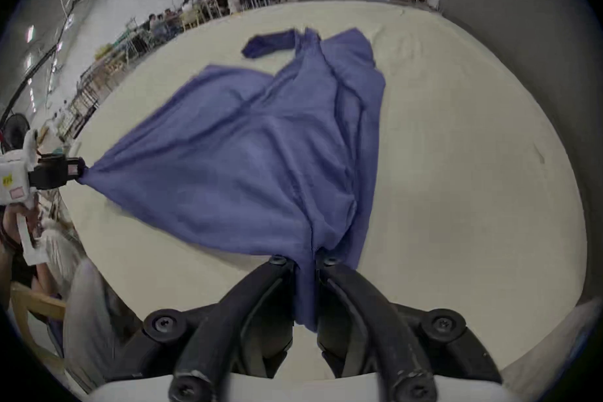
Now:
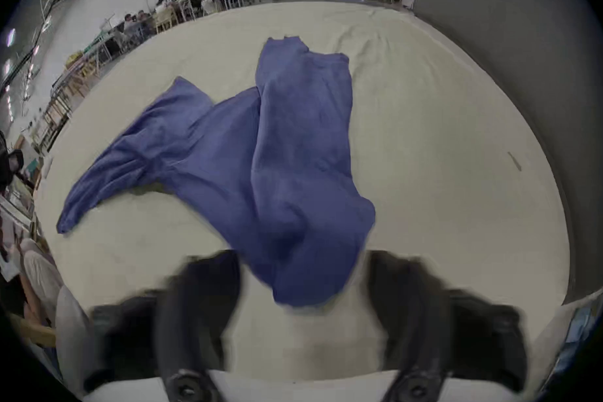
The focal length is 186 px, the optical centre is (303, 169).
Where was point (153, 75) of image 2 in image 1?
[187, 68]
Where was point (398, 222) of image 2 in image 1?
[437, 199]
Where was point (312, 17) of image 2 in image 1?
[340, 16]
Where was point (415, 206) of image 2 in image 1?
[450, 187]
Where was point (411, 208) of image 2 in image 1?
[447, 188]
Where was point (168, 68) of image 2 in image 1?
[202, 61]
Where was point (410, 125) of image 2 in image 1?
[442, 116]
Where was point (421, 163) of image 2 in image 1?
[454, 149]
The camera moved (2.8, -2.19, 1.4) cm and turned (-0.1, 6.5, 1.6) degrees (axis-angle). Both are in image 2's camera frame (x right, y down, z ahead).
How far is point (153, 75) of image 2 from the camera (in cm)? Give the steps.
Same point in image 1: (187, 68)
Lens distortion: too large to triangulate
Depth ≈ 36.6 cm
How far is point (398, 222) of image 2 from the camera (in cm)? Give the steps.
Same point in image 1: (437, 199)
Lens distortion: too large to triangulate
Depth ≈ 15.0 cm
